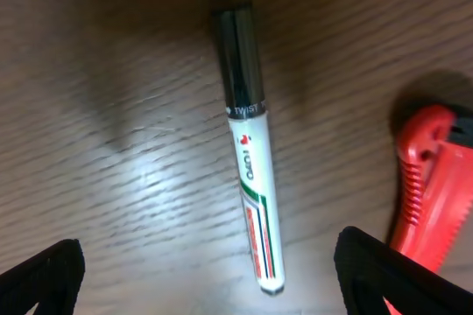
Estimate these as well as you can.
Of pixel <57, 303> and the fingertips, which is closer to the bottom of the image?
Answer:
pixel <57, 303>
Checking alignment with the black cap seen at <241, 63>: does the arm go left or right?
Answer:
right
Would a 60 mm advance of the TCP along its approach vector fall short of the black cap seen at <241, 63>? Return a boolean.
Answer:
false
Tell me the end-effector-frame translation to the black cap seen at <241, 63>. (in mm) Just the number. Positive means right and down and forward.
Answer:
15, -59, 35
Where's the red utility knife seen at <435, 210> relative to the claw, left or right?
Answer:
right
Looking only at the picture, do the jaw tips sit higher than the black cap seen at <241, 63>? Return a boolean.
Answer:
false
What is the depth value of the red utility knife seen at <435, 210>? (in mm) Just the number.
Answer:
125
